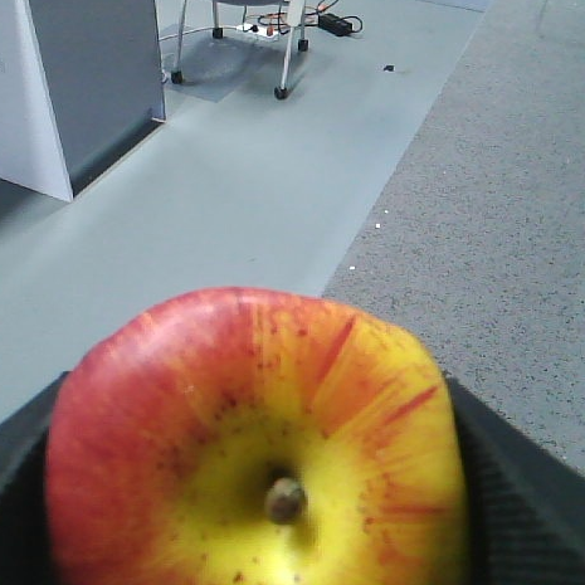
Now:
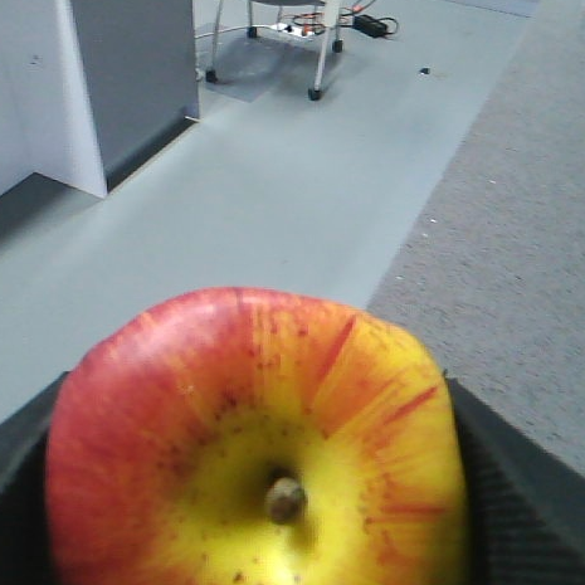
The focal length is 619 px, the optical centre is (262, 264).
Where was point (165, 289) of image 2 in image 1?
[134, 291]
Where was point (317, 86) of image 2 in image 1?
[283, 85]
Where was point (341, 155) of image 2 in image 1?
[308, 153]
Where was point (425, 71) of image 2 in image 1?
[389, 68]
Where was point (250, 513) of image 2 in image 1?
moved
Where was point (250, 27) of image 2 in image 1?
[216, 27]
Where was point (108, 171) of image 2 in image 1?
[74, 175]
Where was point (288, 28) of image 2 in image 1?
[253, 28]
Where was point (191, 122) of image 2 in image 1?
[158, 124]
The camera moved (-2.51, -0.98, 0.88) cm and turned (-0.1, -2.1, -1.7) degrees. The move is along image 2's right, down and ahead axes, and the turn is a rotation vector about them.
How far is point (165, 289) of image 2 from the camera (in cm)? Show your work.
Same point in image 1: (134, 291)
Lens distortion: small
Corrected for the turn = (134, 291) rotated by (0.1, 2.1, 1.7) degrees = (157, 286)
Shift in x = 157 - 165 = -8 px, too small to triangulate
Depth by eye ≈ 181.8 cm
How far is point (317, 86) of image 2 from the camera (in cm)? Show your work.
Same point in image 1: (283, 85)
Lens distortion: small
Corrected for the turn = (283, 85) rotated by (0.1, 2.1, 1.7) degrees = (311, 84)
Shift in x = 311 - 317 = -6 px, too small to triangulate
Depth by eye ≈ 265.8 cm
